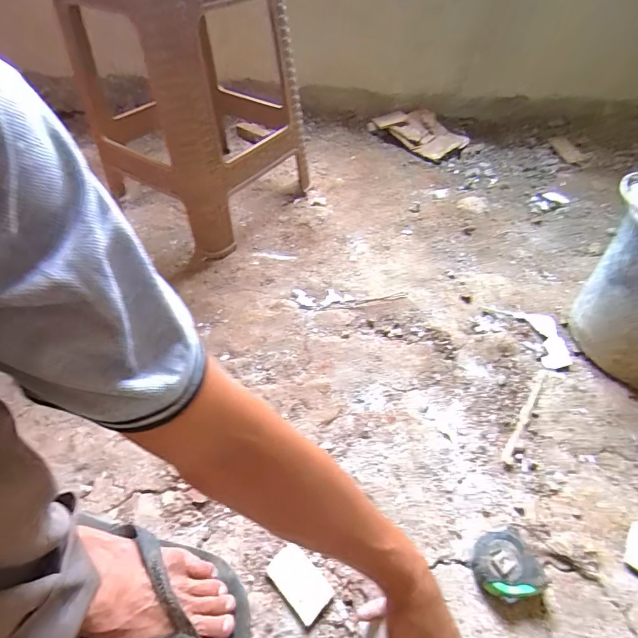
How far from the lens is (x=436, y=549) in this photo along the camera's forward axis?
0.49 meters

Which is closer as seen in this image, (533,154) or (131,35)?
(131,35)

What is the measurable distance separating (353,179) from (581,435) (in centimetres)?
79.0

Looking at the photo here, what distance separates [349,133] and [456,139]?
337 millimetres

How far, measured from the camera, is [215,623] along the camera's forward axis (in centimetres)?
40.7

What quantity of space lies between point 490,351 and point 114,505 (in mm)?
626

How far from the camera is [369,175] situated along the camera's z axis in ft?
3.61

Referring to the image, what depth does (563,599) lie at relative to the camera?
460mm

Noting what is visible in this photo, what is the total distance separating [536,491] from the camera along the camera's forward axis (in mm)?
552

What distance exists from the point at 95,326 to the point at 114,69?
4.241 ft

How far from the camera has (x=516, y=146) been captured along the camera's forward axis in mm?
1317

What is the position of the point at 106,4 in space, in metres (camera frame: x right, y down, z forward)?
(-0.311, -0.460, 0.573)

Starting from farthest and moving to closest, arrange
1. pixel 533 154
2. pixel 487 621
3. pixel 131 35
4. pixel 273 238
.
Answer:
1. pixel 533 154
2. pixel 131 35
3. pixel 273 238
4. pixel 487 621

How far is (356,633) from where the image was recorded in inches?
17.21

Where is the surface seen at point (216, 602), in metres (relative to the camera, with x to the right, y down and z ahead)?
(-0.110, 0.303, 0.418)

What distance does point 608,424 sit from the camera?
24.42 inches

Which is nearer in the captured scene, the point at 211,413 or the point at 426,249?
the point at 211,413

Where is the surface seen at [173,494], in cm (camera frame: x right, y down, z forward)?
(-19.0, 23.0, 51.3)

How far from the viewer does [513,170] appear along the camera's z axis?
119.4 centimetres

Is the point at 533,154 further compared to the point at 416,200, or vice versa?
the point at 533,154

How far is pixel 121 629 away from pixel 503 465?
511mm

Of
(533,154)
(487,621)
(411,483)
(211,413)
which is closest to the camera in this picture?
(211,413)

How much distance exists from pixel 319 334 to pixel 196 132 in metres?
0.40
